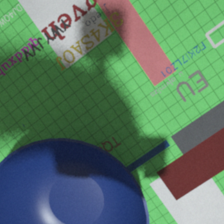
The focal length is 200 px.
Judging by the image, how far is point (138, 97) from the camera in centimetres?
26.1

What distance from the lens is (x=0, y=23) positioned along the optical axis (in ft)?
0.91

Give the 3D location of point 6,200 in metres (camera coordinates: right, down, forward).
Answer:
(-0.131, 0.110, 0.235)

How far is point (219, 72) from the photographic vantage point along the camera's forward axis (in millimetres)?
254

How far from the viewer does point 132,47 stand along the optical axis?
0.26 meters

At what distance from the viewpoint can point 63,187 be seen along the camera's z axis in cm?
26.2

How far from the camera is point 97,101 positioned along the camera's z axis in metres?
0.27

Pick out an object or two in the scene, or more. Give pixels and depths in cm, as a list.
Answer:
- bowl (62, 203): 26.2 cm

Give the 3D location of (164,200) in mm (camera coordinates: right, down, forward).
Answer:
(72, 122, 255)

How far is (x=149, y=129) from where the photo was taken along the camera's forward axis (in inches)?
10.21

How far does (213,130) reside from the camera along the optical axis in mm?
253
